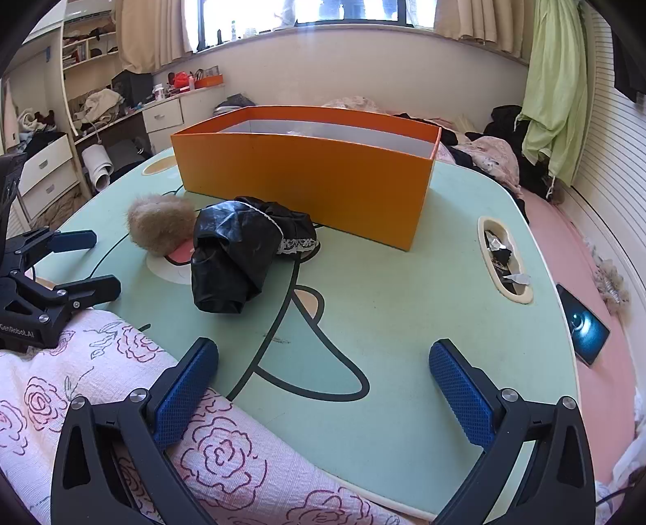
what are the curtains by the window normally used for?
blocking light and giving privacy
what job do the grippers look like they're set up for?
probably putting the small items in the open box
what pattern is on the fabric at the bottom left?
pink rose outlines
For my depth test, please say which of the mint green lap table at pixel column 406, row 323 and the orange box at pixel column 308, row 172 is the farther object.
the orange box
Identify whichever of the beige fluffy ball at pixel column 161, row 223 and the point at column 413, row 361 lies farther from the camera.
the beige fluffy ball at pixel column 161, row 223
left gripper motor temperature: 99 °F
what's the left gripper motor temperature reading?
99 °F
